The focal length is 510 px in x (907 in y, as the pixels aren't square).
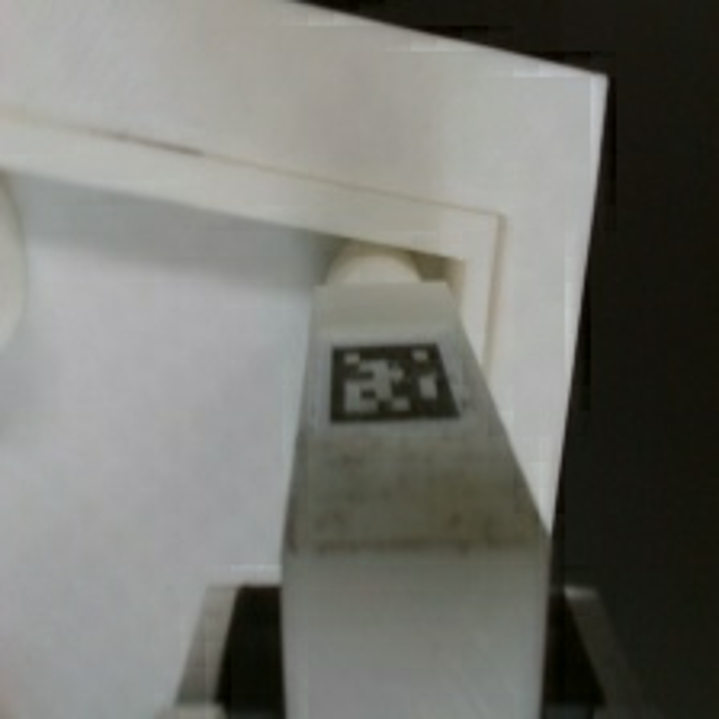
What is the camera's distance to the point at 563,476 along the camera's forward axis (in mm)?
162

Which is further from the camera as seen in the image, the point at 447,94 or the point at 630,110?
the point at 630,110

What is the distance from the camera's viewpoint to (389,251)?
0.127 m

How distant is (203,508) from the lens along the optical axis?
0.156m

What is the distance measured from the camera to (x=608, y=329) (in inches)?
6.08

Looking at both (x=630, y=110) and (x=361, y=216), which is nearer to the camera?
(x=361, y=216)

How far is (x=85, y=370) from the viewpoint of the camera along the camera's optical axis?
0.147m

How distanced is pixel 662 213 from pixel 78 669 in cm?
19.7

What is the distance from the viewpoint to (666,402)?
0.159 meters

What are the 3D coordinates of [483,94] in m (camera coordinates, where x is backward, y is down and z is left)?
(-0.116, -0.033, -0.027)

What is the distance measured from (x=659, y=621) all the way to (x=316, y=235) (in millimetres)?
136

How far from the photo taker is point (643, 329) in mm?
155

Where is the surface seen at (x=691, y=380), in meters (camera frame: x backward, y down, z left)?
(-0.158, 0.005, -0.102)

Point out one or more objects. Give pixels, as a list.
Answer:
- leg (402, 483)

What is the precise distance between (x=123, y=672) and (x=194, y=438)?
52 millimetres

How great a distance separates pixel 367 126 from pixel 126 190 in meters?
0.055

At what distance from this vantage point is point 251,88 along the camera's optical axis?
0.371ft
